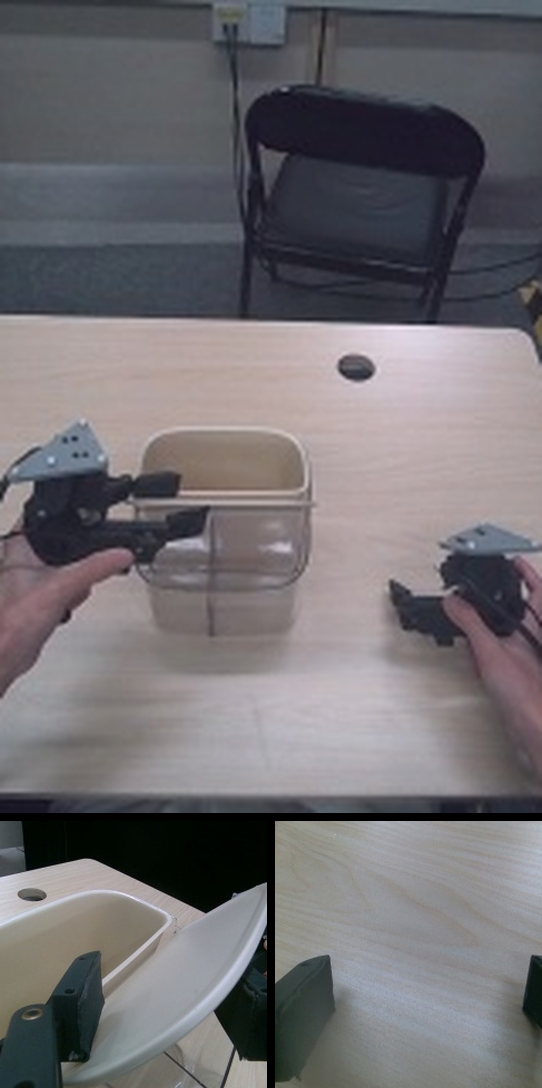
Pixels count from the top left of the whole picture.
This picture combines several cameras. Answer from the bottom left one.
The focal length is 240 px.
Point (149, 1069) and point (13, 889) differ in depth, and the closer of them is point (149, 1069).
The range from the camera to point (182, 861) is 0.772 m.
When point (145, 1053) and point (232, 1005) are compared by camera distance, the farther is point (232, 1005).
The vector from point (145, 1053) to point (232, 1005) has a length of 0.039 m.
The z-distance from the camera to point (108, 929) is 0.226 m.
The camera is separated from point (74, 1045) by 0.075 m.
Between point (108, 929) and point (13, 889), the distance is 0.309 m.
